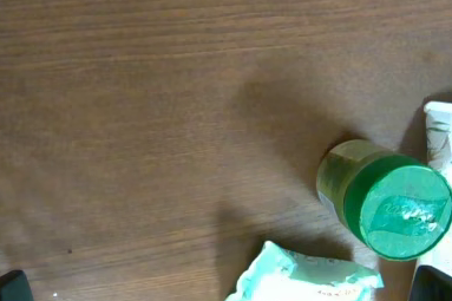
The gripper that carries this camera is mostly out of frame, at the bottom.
Q1. How far must the arm move sideways so the gripper is aligned with the green packet at (306, 290) in cm? Count right as positive.
A1. +6.5

Q2. Please estimate how far the green-lidded jar at (386, 195) lies ahead of the gripper tips along its pointing axis. Answer in cm.
A2. 13.3

Q3. Work out how far left or right the green-lidded jar at (386, 195) is from the claw. Answer in cm. Use signs: + is right.
A3. +10.2

Q4. In the camera on the hand, the green packet at (306, 290) is how much up or down from the gripper center line in cm? Positive means down.
A4. +15.6

Q5. How much does the wrist need to advance for the fingertips to be even with the green packet at (306, 290) in cm?
A5. 15.2

